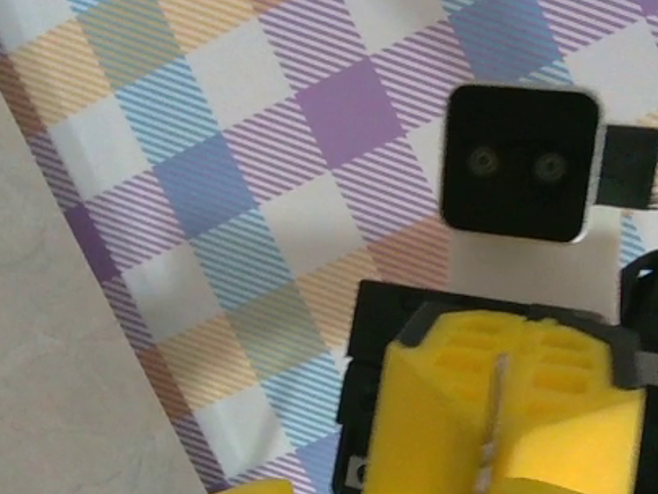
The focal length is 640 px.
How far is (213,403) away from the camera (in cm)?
73.1

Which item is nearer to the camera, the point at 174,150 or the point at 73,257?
the point at 73,257

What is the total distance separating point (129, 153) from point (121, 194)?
0.148 ft

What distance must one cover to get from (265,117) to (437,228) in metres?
0.216

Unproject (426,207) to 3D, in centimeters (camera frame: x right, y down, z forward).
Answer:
(10.4, -4.2, 67.1)

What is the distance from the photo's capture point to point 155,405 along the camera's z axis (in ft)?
2.132

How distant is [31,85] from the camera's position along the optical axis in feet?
2.381

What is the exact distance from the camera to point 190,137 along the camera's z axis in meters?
0.704

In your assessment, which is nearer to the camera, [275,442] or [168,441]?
[168,441]

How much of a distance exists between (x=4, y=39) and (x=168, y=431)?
454mm

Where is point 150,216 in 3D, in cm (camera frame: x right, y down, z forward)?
(-19.4, -3.2, 72.0)

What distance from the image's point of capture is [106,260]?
733 millimetres

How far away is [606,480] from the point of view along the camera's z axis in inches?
4.07

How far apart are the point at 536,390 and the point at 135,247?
665mm

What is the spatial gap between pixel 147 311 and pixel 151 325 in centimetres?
1.7

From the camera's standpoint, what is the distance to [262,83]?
2.249 feet

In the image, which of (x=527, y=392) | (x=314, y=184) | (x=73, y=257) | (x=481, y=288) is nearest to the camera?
(x=527, y=392)

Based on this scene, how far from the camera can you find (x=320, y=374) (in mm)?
708

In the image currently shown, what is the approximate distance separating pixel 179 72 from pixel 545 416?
2.173 ft

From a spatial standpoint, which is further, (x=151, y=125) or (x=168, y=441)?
(x=151, y=125)

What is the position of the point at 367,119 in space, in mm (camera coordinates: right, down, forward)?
(42, -133, 671)

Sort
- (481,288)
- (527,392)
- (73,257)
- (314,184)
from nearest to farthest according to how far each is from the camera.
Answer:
1. (527,392)
2. (481,288)
3. (73,257)
4. (314,184)

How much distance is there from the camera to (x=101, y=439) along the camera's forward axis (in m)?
0.552
